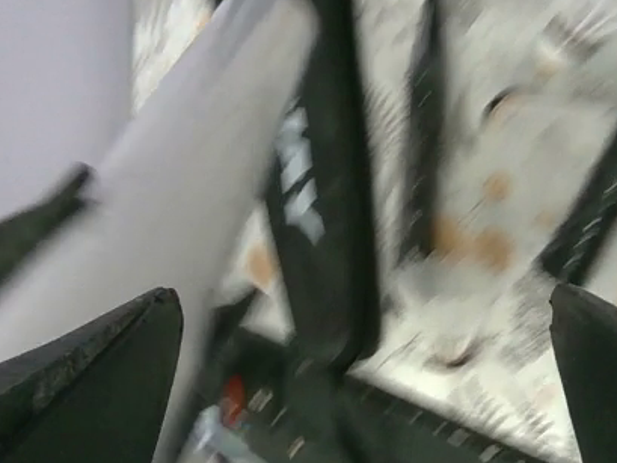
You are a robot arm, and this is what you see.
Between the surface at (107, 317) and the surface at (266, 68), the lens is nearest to the surface at (107, 317).
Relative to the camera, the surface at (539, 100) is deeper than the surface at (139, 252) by 15.5 centimetres.
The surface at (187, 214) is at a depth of 22.8 centimetres.
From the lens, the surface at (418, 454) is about 46.0 centimetres away.
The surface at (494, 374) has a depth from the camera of 40.4 centimetres.
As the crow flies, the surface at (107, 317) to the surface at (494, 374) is 32.8 centimetres.
